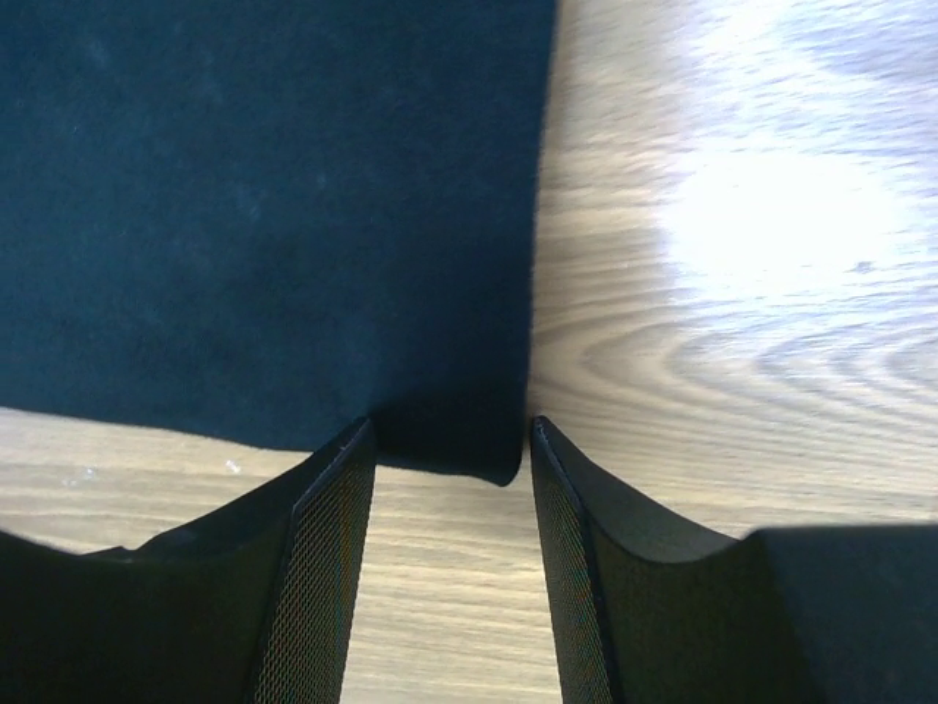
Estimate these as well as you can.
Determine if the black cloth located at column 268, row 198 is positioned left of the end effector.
yep
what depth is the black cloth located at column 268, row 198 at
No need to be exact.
5 inches
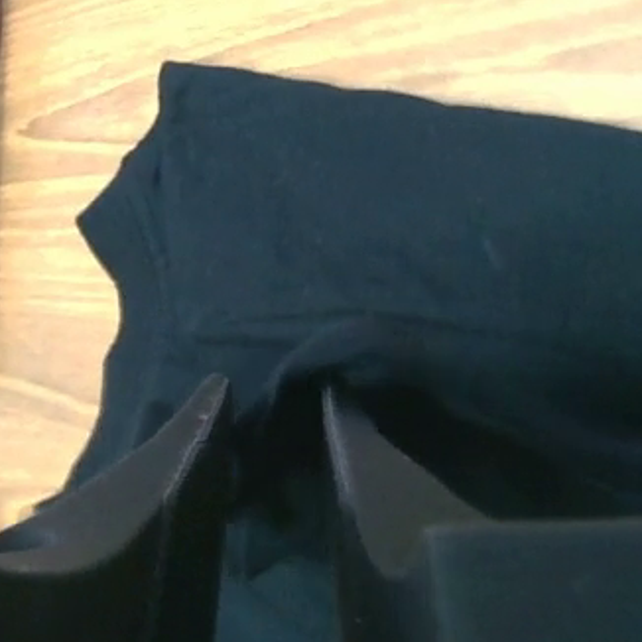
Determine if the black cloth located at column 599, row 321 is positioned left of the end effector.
nope
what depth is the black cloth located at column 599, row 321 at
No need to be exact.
7 inches
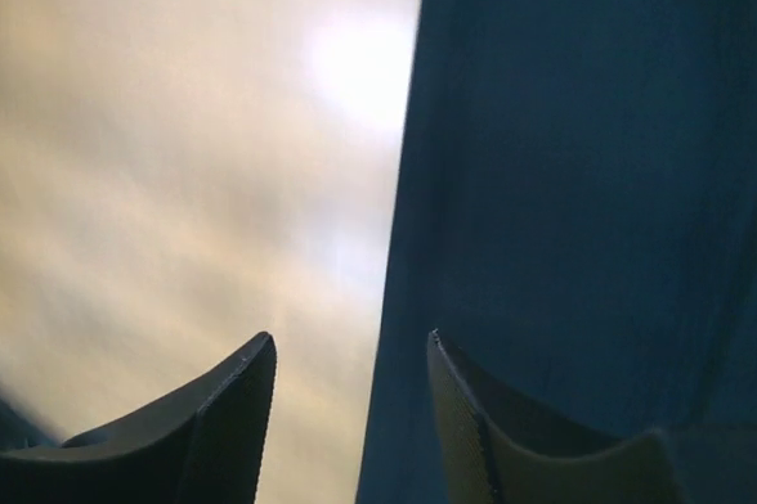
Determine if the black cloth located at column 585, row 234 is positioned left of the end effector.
nope
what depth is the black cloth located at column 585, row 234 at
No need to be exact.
8 inches
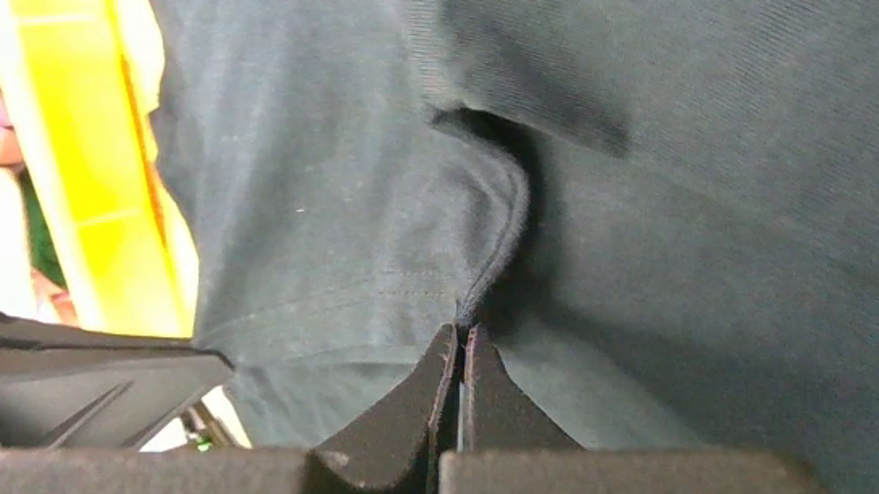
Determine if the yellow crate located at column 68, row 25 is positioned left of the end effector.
yep
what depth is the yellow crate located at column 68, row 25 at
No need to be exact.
14 inches
